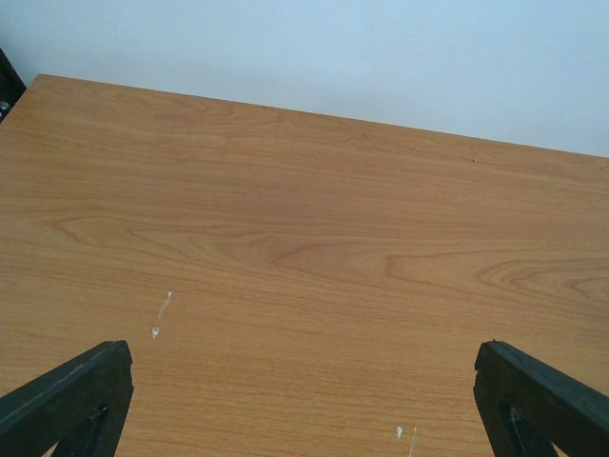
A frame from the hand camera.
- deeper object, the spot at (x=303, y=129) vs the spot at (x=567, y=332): the spot at (x=303, y=129)
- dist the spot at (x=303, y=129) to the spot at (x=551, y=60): 26.8 cm
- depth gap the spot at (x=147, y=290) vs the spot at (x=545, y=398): 24.8 cm
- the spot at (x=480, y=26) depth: 35.4 cm
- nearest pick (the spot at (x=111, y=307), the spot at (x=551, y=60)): the spot at (x=111, y=307)
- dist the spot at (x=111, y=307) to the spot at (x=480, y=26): 42.2 cm
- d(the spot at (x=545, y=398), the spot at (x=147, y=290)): 30.4 cm
